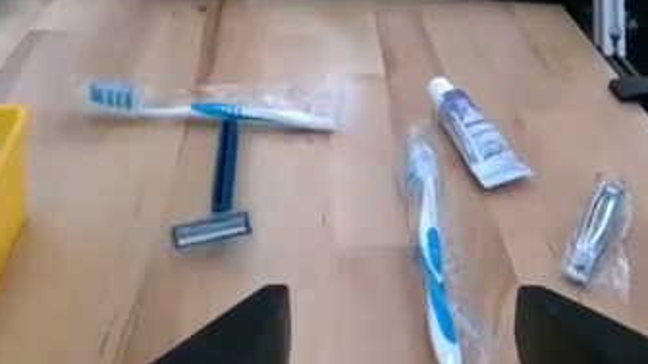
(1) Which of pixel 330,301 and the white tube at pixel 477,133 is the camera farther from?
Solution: The white tube at pixel 477,133
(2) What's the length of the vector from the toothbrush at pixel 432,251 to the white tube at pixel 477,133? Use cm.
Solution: 10.7 centimetres
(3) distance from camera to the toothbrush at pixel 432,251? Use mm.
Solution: 311 millimetres
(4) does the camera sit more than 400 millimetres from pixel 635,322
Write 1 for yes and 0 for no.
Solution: 0
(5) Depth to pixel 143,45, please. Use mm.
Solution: 492 millimetres
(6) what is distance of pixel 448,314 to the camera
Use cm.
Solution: 28.3 centimetres
